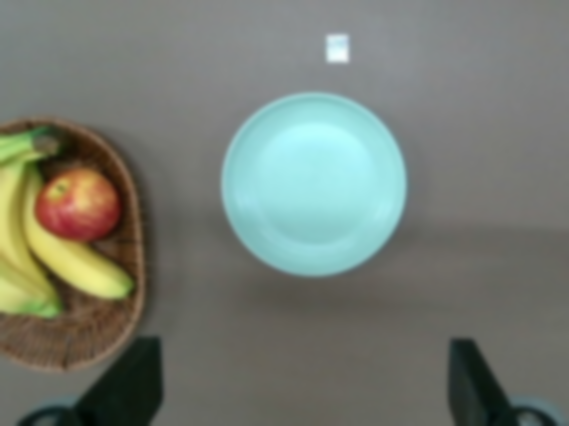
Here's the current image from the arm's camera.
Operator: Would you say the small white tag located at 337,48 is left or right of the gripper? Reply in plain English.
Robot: Confirmed: right.
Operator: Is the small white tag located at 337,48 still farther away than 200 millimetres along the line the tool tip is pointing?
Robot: Yep.
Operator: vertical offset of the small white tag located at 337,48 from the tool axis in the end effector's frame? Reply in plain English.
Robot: Around 157 millimetres up, I think.
